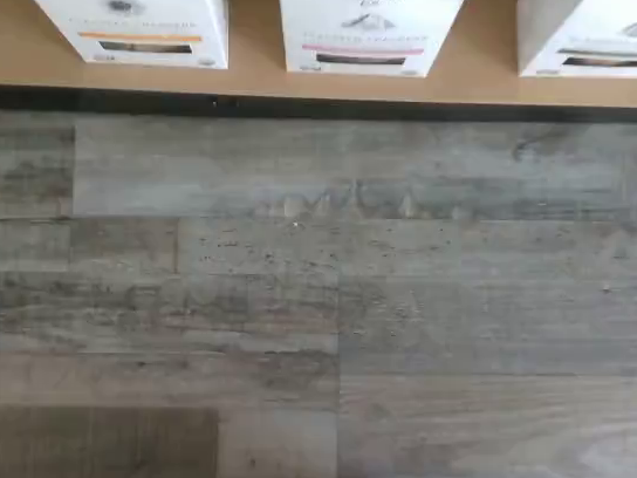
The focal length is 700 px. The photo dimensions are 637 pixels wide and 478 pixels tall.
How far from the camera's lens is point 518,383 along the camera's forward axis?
0.641 m

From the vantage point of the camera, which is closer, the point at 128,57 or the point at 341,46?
the point at 341,46

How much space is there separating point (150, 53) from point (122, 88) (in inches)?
1.90

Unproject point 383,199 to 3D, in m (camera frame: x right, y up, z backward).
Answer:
(0.061, 0.037, -0.663)

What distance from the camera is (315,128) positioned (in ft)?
2.204

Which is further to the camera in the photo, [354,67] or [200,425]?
[200,425]

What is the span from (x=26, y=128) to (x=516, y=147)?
0.461 metres

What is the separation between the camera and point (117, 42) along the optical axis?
21.74 inches

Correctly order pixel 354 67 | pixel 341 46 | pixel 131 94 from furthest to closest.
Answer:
pixel 131 94 → pixel 354 67 → pixel 341 46

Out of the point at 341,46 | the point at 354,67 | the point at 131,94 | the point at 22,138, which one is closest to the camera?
the point at 341,46

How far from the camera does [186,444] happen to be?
0.630 m

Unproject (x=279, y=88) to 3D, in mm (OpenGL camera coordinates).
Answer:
(-33, 128, -604)

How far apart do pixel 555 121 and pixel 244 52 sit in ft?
0.988

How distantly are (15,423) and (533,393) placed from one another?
1.525 ft

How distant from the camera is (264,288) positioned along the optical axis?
0.649 meters

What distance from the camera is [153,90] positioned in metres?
0.603

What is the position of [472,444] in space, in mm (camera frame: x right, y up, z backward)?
(138, -184, -633)

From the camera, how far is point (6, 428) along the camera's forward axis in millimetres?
630

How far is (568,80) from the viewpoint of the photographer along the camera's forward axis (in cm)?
60.5

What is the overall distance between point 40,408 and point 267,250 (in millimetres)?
246

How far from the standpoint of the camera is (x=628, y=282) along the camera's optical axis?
65.7cm

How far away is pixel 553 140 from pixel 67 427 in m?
0.520
